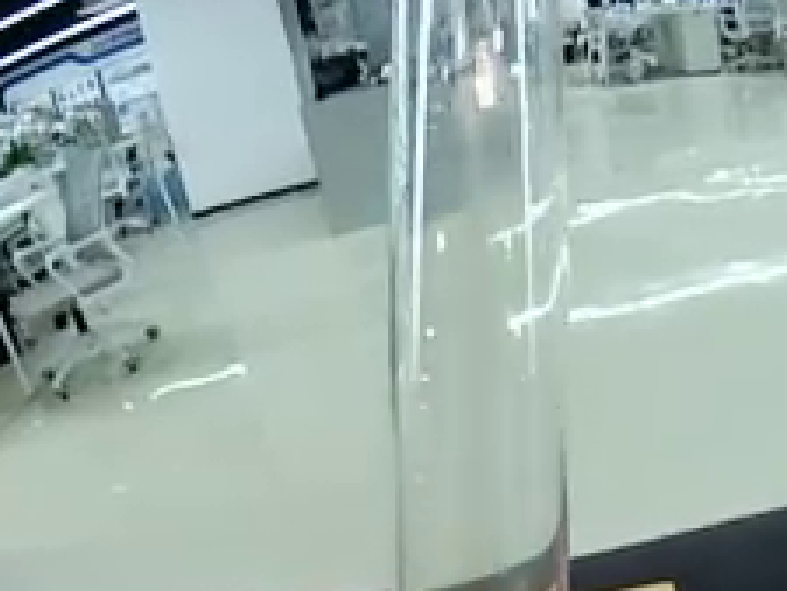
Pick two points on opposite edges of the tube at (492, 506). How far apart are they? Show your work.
Physical size: about 2.0 cm
Edge pixels: (401, 507), (566, 506)
Size in pixels = sqrt((566 - 401)^2 + (507 - 506)^2) = 165 px
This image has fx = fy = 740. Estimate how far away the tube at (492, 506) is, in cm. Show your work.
Distance = focal length * physical size / size in pixels = 740 * 2.0 / 165 = 9.0 cm
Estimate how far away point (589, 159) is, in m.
4.179
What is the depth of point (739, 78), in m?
5.789
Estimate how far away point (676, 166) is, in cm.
386.7
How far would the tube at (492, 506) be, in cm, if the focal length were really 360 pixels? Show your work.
Distance = focal length * physical size / size in pixels = 360 * 2.0 / 165 = 4.4 cm
